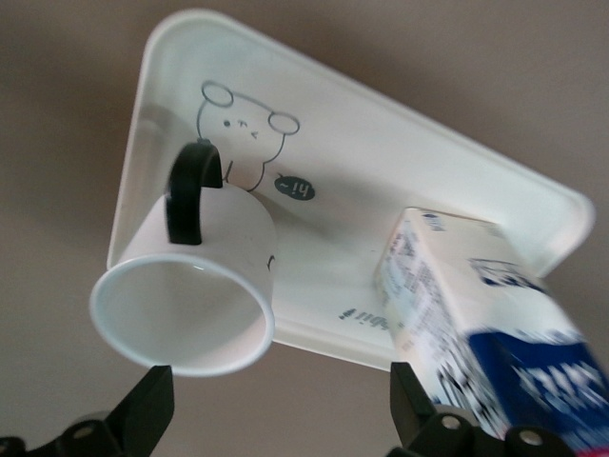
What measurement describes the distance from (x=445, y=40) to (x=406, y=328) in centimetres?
16.8

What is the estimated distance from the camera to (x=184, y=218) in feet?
0.528

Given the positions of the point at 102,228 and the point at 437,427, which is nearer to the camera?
the point at 437,427

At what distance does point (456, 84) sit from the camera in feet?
0.682

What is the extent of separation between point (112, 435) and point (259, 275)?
0.090 meters

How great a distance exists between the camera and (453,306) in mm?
188

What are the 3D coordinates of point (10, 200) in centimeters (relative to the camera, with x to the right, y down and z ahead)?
(-20.0, -2.2, 24.6)

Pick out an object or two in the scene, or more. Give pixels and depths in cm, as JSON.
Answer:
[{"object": "cup", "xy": [181, 309], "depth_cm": 22.5}, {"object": "tray", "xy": [381, 181], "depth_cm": 24.1}, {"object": "milk", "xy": [481, 319], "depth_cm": 18.1}]

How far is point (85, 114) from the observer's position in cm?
21.4

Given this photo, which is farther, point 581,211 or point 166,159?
point 581,211

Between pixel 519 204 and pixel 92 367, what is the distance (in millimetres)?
395

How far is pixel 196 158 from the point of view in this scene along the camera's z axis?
0.162m

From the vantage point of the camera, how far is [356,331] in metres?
0.332

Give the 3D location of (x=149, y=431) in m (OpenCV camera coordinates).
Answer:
(-0.055, 0.070, 0.128)

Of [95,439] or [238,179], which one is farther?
[238,179]

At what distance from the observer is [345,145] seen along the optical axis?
226 mm

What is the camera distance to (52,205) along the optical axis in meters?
0.249

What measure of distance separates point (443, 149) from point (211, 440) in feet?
1.358
